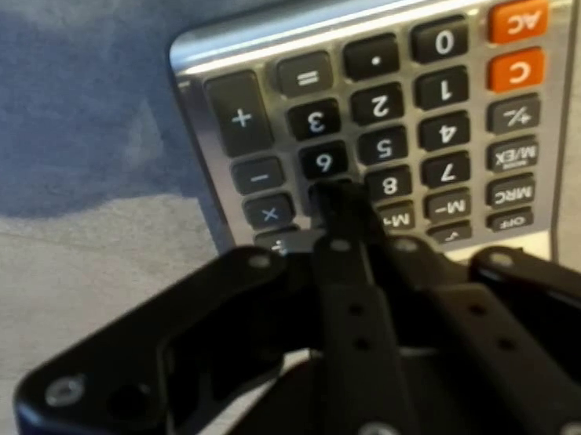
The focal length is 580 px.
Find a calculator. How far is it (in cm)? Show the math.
Pixel: (384, 83)
Edge pixels: (173, 76), (567, 98)
Size in the image = √((567 − 173)² + (98 − 76)²) = 395 px
Real size ≈ 10.5 cm
Distance = focal length × real size ÷ size in the image = 580 × 10.5 ÷ 395 = 15.4 cm
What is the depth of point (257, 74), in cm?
14.3
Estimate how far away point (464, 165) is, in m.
0.16
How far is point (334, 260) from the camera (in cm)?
12.1
